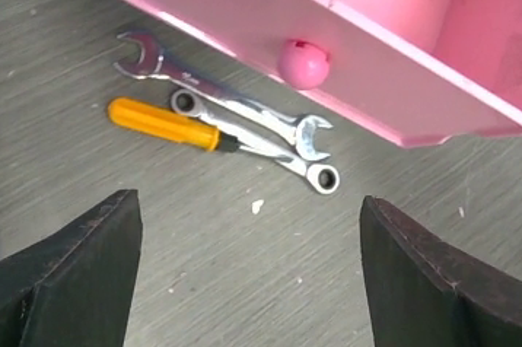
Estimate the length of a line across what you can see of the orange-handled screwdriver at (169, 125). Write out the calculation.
Real size ≈ 9.2 cm
Edge pixels: (108, 107), (239, 146)
Size in pixels = √((239 − 108)² + (146 − 107)²) = 137 px
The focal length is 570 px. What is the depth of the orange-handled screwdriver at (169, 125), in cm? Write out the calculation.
Depth = focal length × real size ÷ size in pixels = 570 × 9.2 ÷ 137 = 38.3 cm
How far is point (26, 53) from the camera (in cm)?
36.0
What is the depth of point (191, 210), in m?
0.390
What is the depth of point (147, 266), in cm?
37.5
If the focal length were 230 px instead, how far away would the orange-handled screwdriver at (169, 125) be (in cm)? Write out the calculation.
Depth = focal length × real size ÷ size in pixels = 230 × 9.2 ÷ 137 = 15.4 cm
